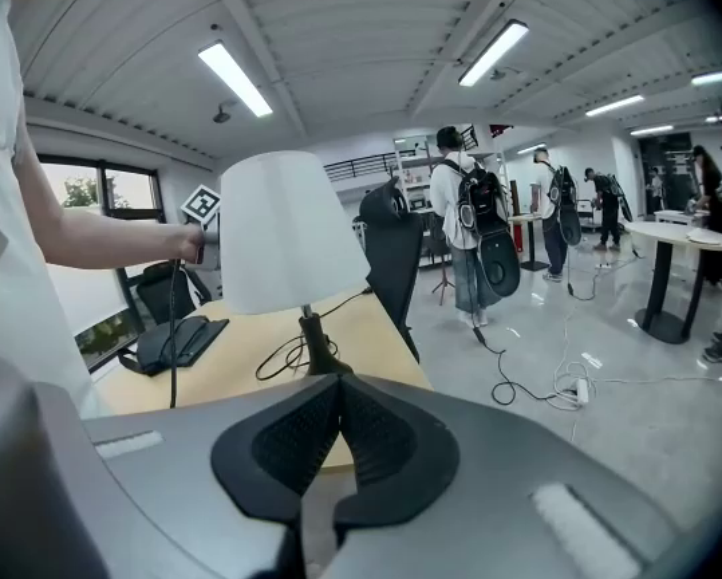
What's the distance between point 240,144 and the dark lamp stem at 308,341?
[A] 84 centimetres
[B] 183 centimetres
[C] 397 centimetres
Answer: C
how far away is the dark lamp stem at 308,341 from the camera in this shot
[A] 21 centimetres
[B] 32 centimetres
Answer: B
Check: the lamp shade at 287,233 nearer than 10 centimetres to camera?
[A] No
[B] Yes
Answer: A
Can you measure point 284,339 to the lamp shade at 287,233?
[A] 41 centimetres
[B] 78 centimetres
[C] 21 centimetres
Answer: A
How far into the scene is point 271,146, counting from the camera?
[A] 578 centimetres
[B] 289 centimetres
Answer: B
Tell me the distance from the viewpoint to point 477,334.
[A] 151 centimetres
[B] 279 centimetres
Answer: A
